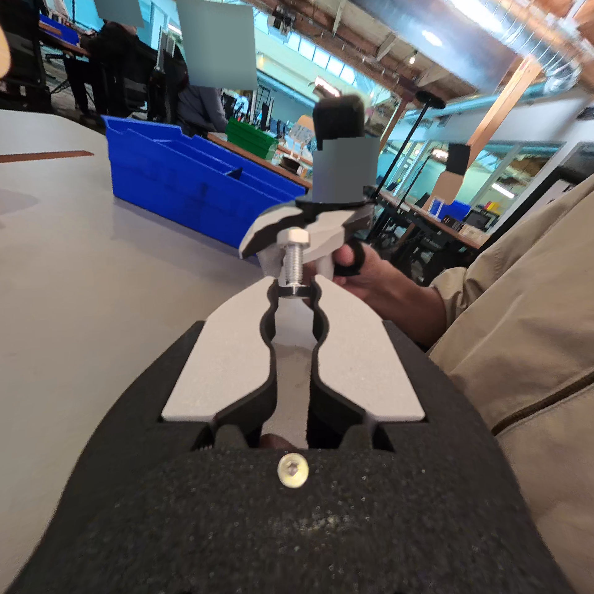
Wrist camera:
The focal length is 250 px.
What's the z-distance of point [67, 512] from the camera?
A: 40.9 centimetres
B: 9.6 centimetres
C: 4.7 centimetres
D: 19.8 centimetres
C: 4.7 centimetres
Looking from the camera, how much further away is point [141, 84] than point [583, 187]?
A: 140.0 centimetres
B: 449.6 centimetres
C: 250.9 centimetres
C: 250.9 centimetres
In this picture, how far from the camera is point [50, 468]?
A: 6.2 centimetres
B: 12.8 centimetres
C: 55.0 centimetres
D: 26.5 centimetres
B: 12.8 centimetres
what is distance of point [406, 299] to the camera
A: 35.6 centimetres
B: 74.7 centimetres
A: 35.6 centimetres
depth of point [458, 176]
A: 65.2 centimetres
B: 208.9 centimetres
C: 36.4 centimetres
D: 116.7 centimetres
B: 208.9 centimetres
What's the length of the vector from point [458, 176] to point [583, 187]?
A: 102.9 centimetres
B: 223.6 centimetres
B: 223.6 centimetres
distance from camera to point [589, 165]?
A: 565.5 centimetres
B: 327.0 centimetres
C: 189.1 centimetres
B: 327.0 centimetres
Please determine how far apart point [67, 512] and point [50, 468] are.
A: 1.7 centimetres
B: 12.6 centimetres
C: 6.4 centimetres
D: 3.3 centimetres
B: 12.6 centimetres
